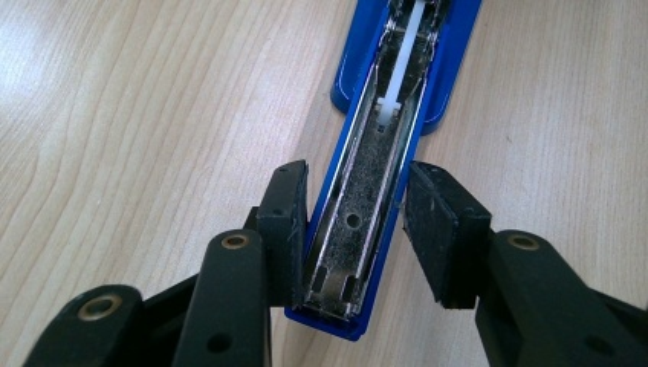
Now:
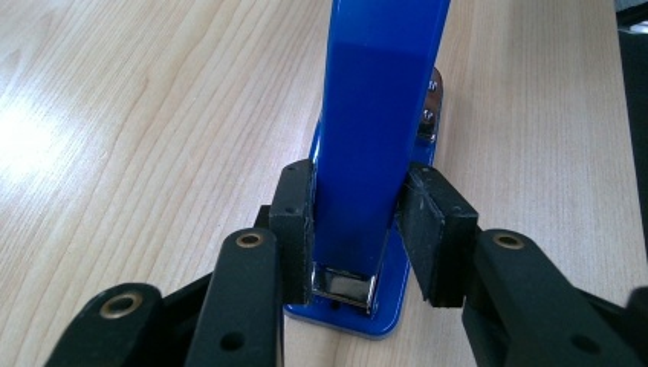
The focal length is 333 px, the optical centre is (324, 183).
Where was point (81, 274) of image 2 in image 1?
[137, 78]
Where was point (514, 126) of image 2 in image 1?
out of view
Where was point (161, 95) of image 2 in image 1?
out of view
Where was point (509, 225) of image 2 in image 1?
[543, 55]
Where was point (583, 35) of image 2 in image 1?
out of view
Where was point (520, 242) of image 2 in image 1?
on the gripper
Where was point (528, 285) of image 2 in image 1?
on the gripper
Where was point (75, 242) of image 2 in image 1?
[126, 50]
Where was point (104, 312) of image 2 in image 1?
on the gripper
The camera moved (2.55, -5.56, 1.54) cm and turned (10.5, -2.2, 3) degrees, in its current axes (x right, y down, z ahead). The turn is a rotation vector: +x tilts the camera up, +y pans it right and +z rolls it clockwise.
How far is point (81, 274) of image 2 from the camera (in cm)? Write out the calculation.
Same point in image 1: (137, 78)
Lens distortion: small
With the camera's turn undone = (137, 78) rotated by (-10.5, 2.2, -3) degrees = (156, 152)
Parallax in y = 152 - 274 = -122 px
Pixels from centre = 152 - 183 = -31 px
Depth = (focal length * move down - pixels from centre * move ahead) / parallax = (333 * (-5.56) - (-31) * 1.54) / (-122) = (-1851.48 - (-47.74)) / (-122) = -1803.74 / (-122) = 14.8 cm
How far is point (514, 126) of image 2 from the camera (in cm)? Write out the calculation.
Same point in image 1: out of view, so can't triangulate
Depth: about 16.6 cm
